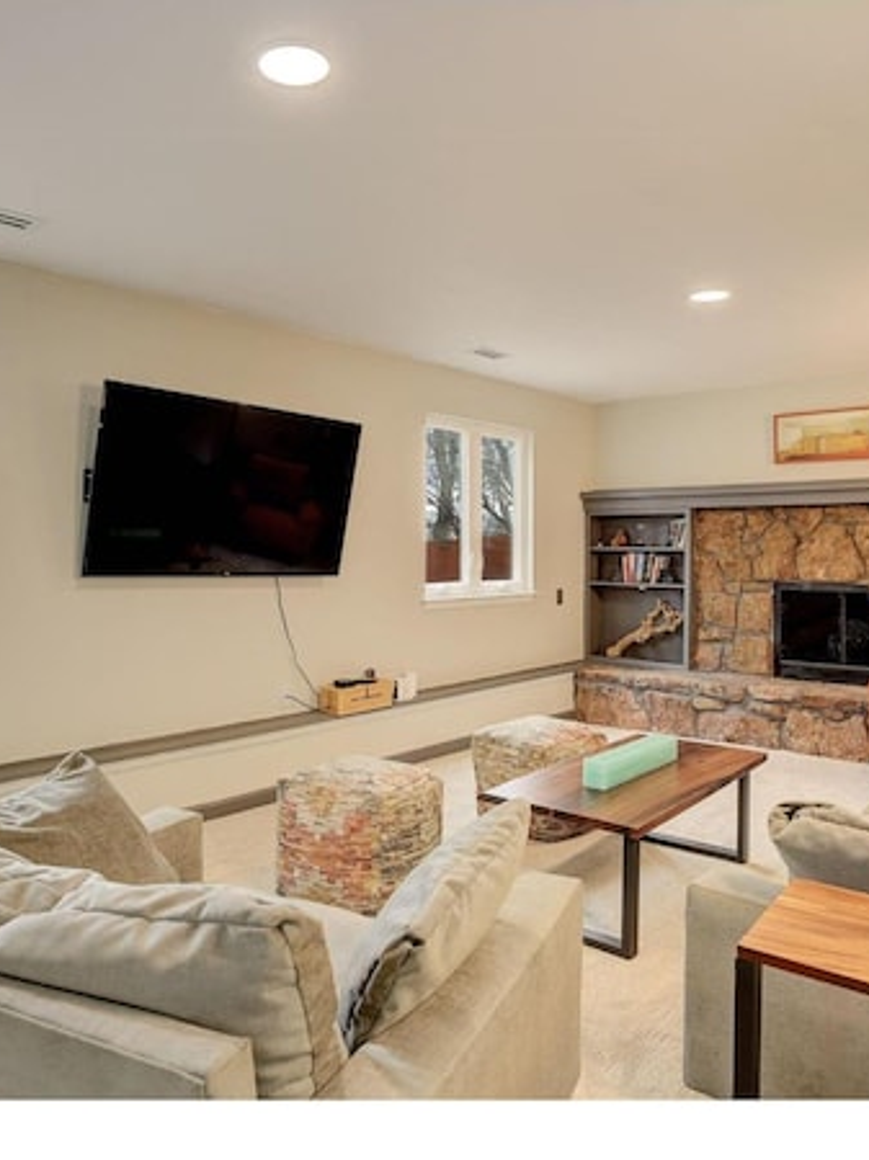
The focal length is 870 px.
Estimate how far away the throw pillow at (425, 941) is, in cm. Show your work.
Opposite edges: (531, 812), (341, 1026)
True span ~ 43.7 cm
Span in the image = sqrt((531 - 341)**2 + (1026 - 812)**2) = 286 px
Depth = focal length * true span / span in the image = 870 * 43.7 / 286 = 132.9 cm
